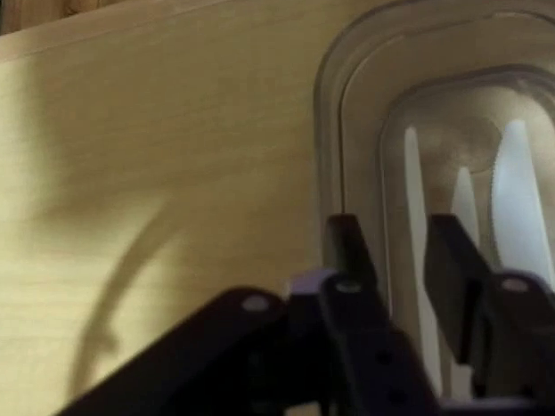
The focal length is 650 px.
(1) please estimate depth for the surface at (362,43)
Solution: 22.0cm.
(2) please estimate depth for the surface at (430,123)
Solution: 23.8cm.
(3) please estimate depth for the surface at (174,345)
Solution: 10.8cm.
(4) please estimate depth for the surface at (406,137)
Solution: 24.0cm.
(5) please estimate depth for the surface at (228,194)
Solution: 27.0cm.
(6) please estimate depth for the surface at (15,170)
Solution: 32.6cm.
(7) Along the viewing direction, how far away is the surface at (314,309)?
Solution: 12.8cm.
